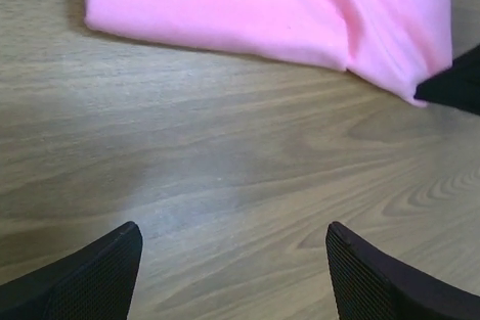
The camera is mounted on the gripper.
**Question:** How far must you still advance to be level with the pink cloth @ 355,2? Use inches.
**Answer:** 5.9 inches

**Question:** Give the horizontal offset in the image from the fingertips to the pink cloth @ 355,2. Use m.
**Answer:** 0.069 meters right

